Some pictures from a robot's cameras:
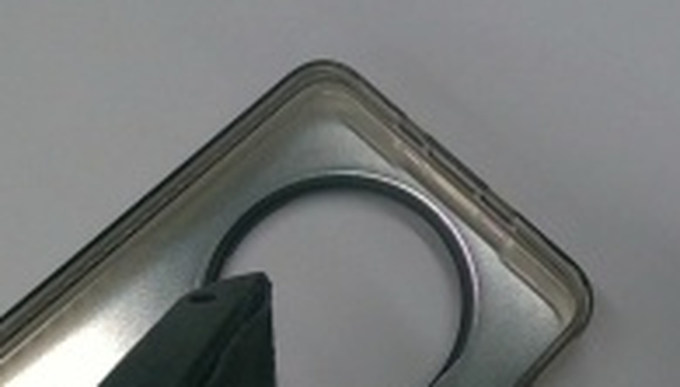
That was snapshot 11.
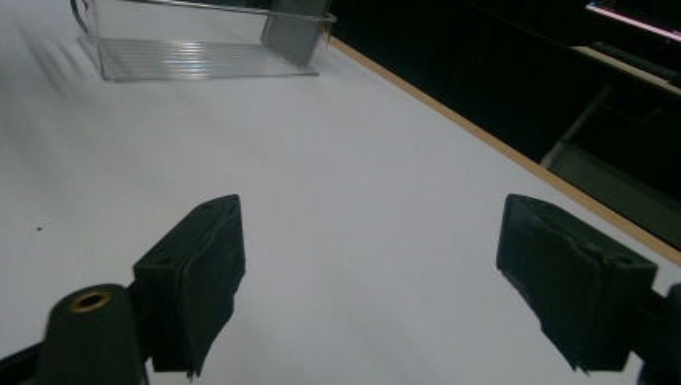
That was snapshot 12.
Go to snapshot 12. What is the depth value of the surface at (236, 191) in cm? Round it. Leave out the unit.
25
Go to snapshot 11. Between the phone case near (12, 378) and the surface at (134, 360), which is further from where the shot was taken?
phone case near (12, 378)
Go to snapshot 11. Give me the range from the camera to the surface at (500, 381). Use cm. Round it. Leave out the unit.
15
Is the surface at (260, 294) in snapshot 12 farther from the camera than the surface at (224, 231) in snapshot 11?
Yes
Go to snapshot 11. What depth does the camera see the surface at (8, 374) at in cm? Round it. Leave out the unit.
16
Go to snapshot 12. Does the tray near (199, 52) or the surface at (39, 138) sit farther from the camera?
tray near (199, 52)
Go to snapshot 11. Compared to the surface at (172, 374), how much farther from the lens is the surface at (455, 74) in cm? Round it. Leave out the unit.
10
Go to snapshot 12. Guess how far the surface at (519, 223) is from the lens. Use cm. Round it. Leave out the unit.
9
